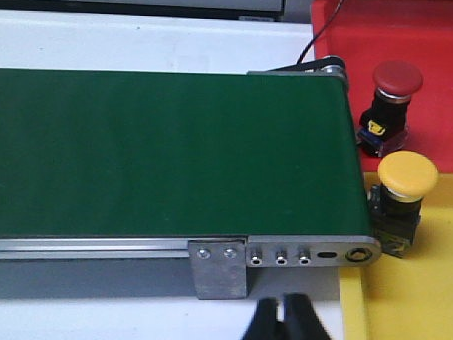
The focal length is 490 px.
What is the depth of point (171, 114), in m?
0.343
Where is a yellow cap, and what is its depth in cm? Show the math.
Pixel: (408, 172)
Endpoints: (387, 155), (428, 191)
Apparent size = √((428 − 387)² + (191 − 155)²) = 55 px
Actual size ≈ 3.6 cm
Depth = focal length × actual size ÷ apparent size = 490 × 3.6 ÷ 55 = 32.1 cm
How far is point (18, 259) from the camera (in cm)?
28.7
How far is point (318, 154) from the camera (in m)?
0.329
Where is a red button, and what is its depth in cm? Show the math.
Pixel: (399, 78)
Endpoints: (373, 78), (422, 78)
Apparent size = 422 − 373 = 49 px
Actual size ≈ 3.7 cm
Depth = focal length × actual size ÷ apparent size = 490 × 3.7 ÷ 49 = 37.0 cm
